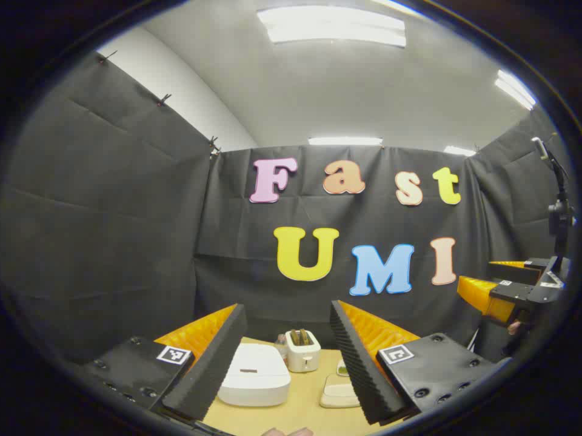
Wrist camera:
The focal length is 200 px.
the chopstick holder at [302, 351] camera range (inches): 24.5
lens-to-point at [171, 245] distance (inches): 38.1
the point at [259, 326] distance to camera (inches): 38.4
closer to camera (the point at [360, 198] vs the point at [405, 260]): point at [405, 260]
